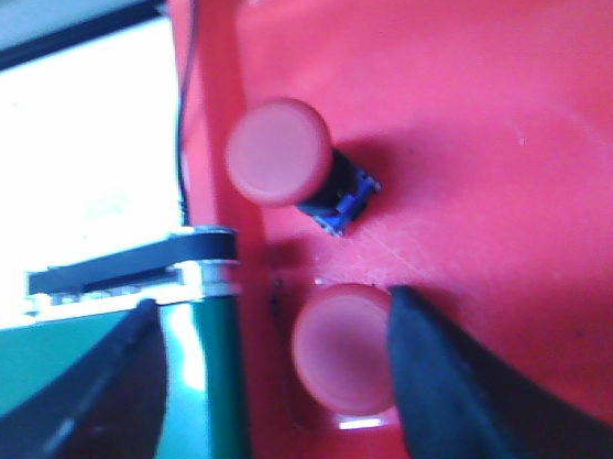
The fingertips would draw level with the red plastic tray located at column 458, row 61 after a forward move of 15.3 centimetres.
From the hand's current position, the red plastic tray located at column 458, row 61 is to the right.
